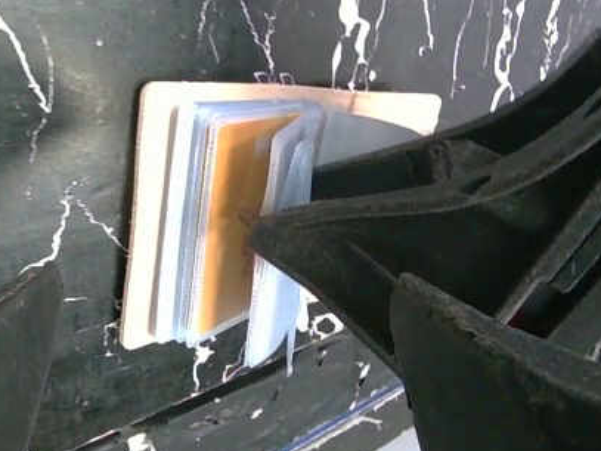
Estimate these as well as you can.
In this picture, how far from the camera is the spot at (591, 221)? (in centimeters) Reply in plain English. Approximately 14cm.
In this picture, how far from the camera is the spot at (516, 111)? (in centimeters) Reply in plain English. Approximately 20cm.
In this picture, how far from the camera is the spot at (362, 43)? (in centimeters) Reply in plain English. Approximately 26cm.
In this picture, how far from the camera is the spot at (369, 157)? (in centimeters) Reply in plain English. Approximately 22cm.
In this picture, how far from the camera is the spot at (541, 167)? (in centimeters) Reply in plain English. Approximately 15cm.
In this picture, how far from the camera is the spot at (208, 34)? (in centimeters) Reply in plain English. Approximately 20cm.
